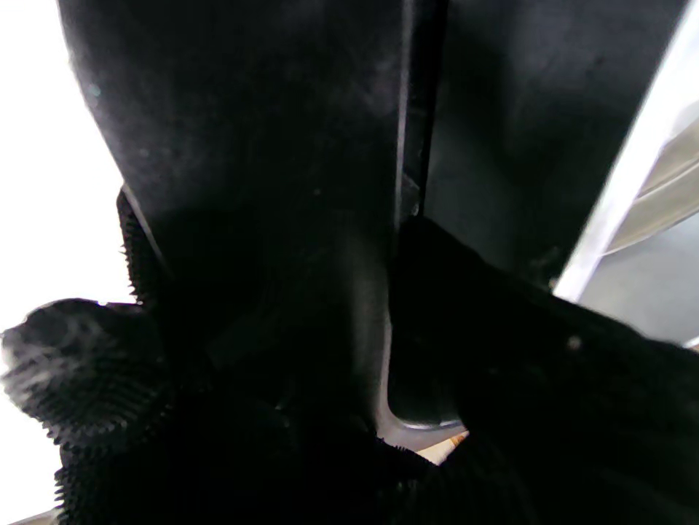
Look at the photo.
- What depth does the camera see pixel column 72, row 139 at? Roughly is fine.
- That's 18 cm.
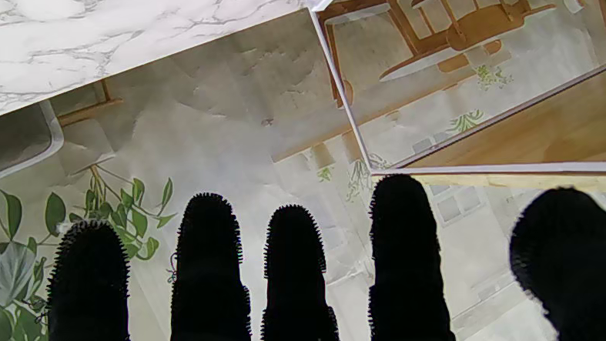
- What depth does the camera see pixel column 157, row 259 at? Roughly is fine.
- That's 62 cm.
